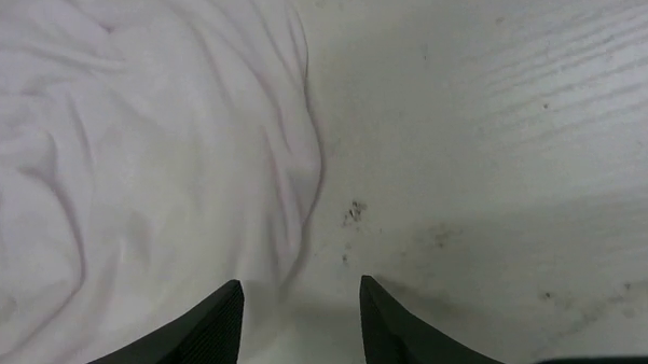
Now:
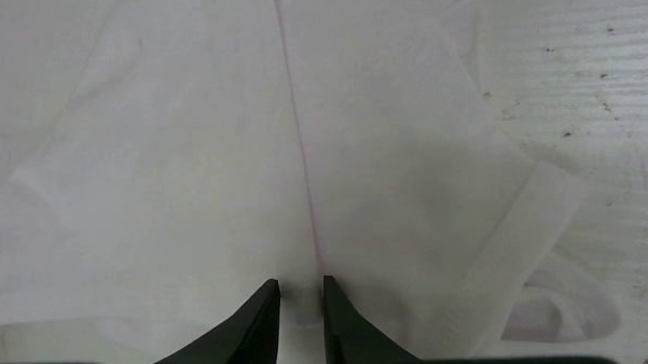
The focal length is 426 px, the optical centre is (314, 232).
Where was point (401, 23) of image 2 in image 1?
[153, 27]
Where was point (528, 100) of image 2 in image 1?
[229, 46]
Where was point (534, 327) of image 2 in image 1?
[282, 210]
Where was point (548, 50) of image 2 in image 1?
[229, 8]
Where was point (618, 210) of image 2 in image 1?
[297, 96]
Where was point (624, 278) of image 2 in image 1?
[317, 144]
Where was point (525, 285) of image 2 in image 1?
[267, 179]
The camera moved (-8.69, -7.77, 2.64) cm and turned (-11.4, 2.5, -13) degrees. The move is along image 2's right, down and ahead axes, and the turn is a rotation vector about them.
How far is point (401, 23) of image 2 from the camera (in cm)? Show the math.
Same point in image 1: (153, 27)
Lens distortion: small
With the camera's turn undone = (153, 27) rotated by (11.4, -2.5, 13) degrees = (176, -135)
Parallax in x = 176 − 401 = -225 px
Pixels from centre = 176 − 314 = -138 px
Depth = (focal length × move right − pixels from centre × move ahead) / parallax = (426 × (-8.69) − (-138) × 2.64) / (-225) = (-3701.94 − (-364.32)) / (-225) = -3337.62 / (-225) = 14.8 cm
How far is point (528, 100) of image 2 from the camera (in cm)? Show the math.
Same point in image 1: (229, 46)
Lens distortion: small
With the camera's turn undone = (229, 46) rotated by (11.4, -2.5, 13) degrees = (258, -87)
Parallax in x = 258 − 528 = -270 px
Pixels from centre = 258 − 314 = -56 px
Depth = (focal length × move right − pixels from centre × move ahead) / parallax = (426 × (-8.69) − (-56) × 2.64) / (-270) = (-3701.94 − (-147.84)) / (-270) = -3554.1 / (-270) = 13.2 cm
